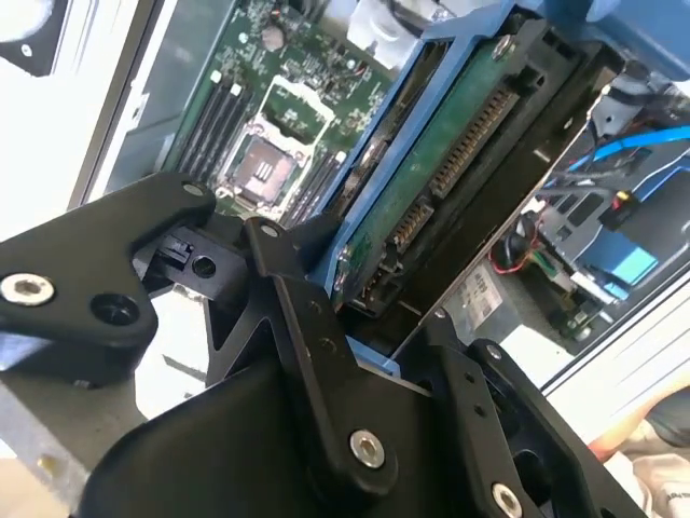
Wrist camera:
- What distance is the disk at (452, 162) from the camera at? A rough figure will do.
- The disk at (452, 162) sits about 11 centimetres away.
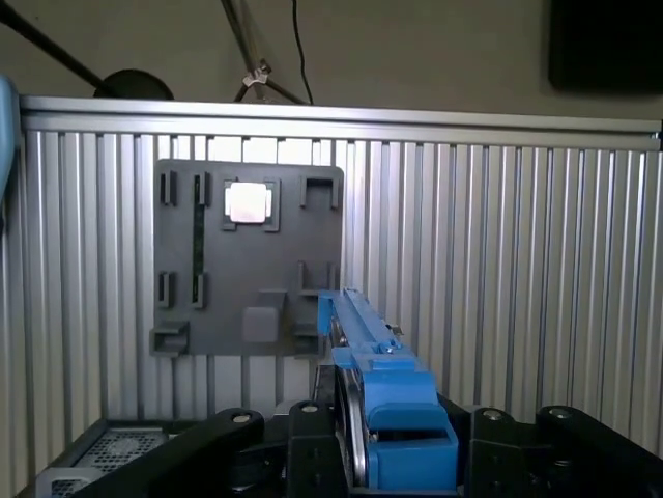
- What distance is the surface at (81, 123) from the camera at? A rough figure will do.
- The surface at (81, 123) sits about 44 centimetres away.
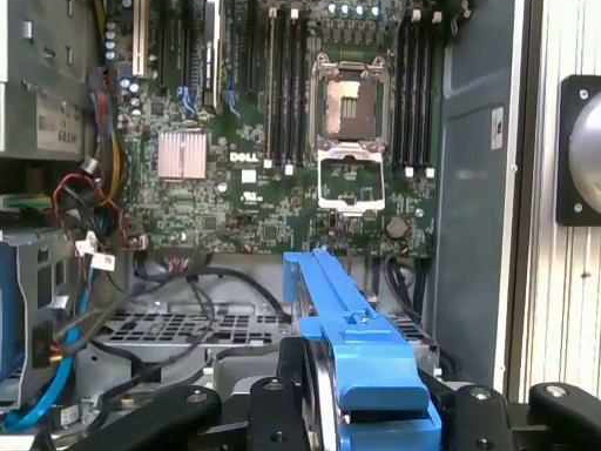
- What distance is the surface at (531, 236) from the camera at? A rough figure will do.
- The surface at (531, 236) sits about 32 centimetres away.
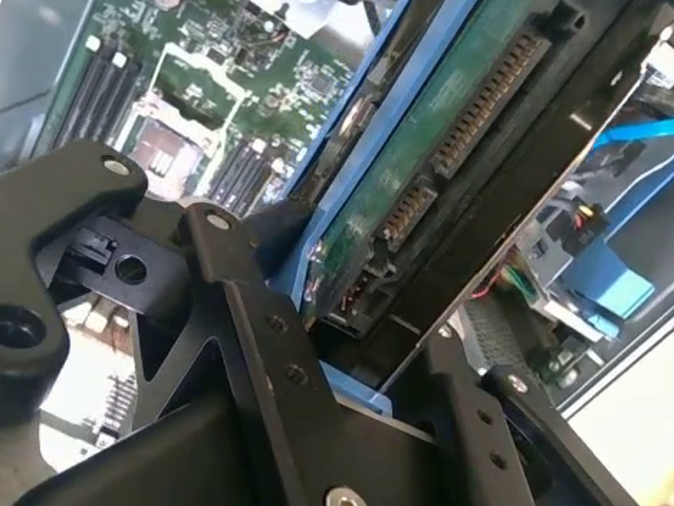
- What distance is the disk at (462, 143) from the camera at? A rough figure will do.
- The disk at (462, 143) sits about 11 centimetres away.
